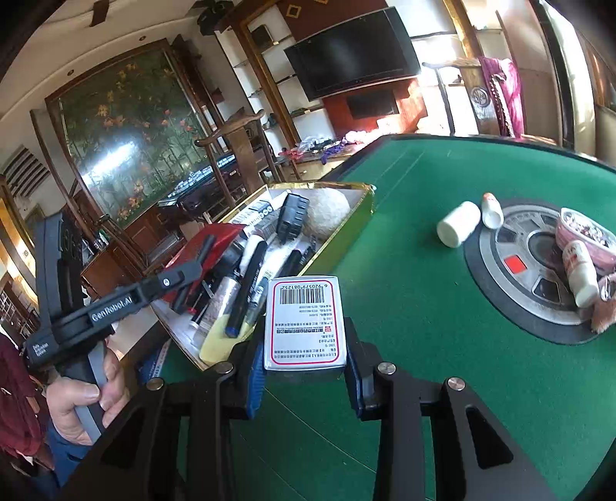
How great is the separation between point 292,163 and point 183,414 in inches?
100.69

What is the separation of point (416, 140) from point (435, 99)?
5.448 feet

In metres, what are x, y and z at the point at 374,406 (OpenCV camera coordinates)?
(0.023, 0.047, 0.065)

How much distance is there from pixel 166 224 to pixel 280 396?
2.805 metres

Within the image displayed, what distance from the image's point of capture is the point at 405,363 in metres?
0.166

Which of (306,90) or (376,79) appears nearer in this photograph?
(376,79)

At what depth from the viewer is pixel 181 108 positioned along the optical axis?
7.753ft

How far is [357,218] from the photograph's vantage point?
0.301 m

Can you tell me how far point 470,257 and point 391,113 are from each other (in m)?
2.253

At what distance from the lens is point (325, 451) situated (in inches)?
5.30

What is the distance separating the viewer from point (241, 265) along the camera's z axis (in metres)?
0.311

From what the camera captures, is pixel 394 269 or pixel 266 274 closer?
pixel 394 269

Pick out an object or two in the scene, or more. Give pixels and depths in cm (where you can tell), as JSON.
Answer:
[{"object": "pink tin", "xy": [585, 235]}, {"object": "green table", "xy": [404, 269], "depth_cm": 24.2}, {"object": "tray", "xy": [346, 235], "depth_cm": 29.0}, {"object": "barcode", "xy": [303, 295], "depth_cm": 11.1}]

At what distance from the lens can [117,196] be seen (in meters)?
2.089

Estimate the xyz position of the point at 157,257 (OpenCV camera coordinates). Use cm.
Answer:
(-116.3, -3.7, 162.3)

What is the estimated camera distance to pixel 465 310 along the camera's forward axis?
6.90 inches

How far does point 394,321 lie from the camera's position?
202 mm

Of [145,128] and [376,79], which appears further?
[145,128]
